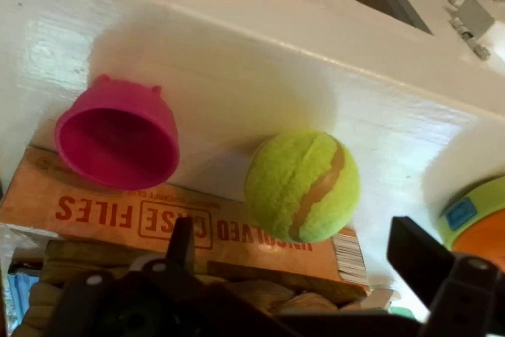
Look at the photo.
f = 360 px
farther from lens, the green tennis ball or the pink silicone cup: pink silicone cup
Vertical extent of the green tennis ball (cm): 6.0
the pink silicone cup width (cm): 5.4
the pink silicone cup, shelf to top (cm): 3.4
